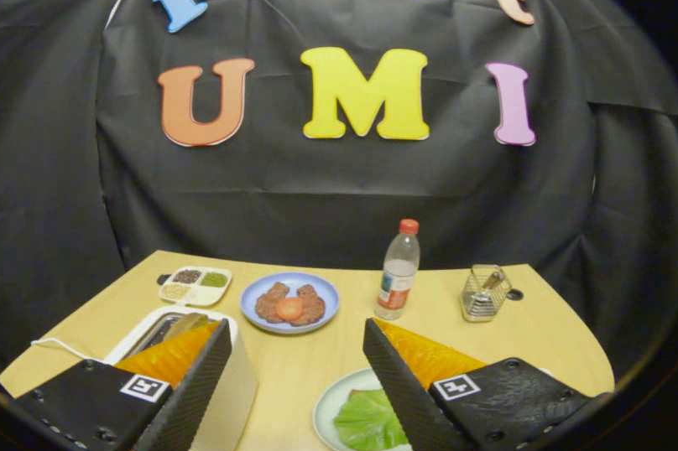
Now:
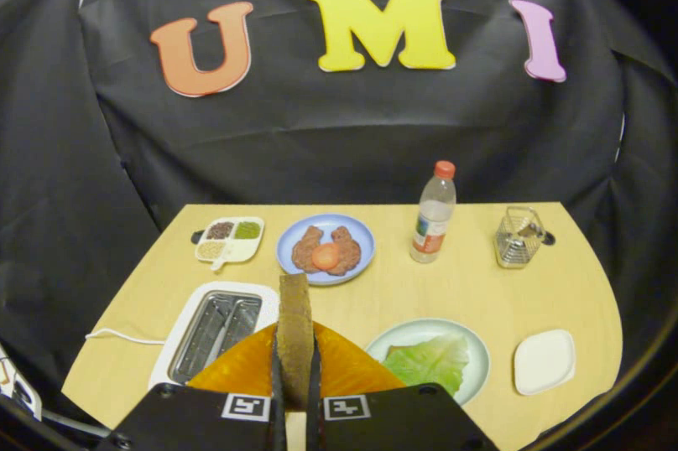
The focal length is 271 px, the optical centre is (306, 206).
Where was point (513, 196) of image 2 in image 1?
[480, 261]
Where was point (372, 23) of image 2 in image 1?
[357, 92]
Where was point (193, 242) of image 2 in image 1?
[158, 283]
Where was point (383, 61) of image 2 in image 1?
[362, 131]
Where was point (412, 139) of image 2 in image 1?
[382, 207]
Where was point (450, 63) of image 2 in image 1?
[424, 134]
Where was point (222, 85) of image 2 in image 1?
[213, 138]
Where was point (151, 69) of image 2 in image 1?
[152, 111]
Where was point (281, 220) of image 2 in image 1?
[249, 274]
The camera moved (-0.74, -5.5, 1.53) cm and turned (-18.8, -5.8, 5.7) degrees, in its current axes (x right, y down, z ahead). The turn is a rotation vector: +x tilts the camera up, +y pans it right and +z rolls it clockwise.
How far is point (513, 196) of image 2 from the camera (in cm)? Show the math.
In image 1: (480, 261)
Lens distortion: too large to triangulate
Depth by eye ≈ 73.2 cm
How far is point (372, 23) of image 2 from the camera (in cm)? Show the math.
In image 1: (357, 92)
Lens distortion: too large to triangulate
Depth by eye ≈ 50.8 cm
